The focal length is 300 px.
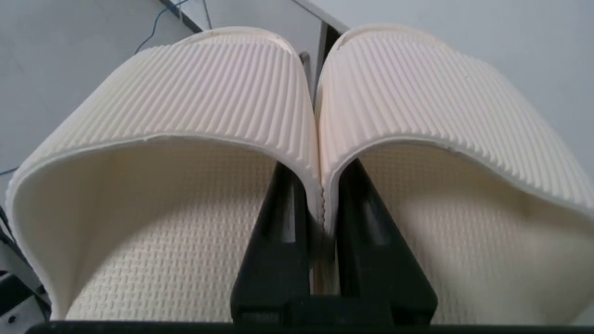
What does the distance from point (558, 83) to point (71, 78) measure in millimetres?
1683

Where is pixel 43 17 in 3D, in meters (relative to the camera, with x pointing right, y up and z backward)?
(-1.274, 0.749, -1.540)

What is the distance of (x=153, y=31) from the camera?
59.01 inches

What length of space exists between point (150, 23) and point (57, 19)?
1.566 ft

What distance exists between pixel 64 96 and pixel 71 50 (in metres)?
0.269

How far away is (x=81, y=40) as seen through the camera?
147.0 cm

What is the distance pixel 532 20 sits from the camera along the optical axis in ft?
1.130

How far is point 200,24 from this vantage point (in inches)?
53.80

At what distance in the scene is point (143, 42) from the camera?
1.462 m

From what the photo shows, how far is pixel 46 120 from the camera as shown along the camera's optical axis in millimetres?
1281

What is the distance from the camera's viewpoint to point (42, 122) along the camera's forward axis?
1.278 meters

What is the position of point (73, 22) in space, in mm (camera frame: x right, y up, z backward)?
(-1106, 713, -1519)

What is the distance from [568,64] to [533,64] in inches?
1.56

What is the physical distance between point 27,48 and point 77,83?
37.5 centimetres

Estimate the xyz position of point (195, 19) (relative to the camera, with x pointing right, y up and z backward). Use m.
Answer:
(-0.454, 0.662, -1.386)

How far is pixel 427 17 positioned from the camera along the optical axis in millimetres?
336

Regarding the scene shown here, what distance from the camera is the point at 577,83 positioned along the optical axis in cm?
30.0
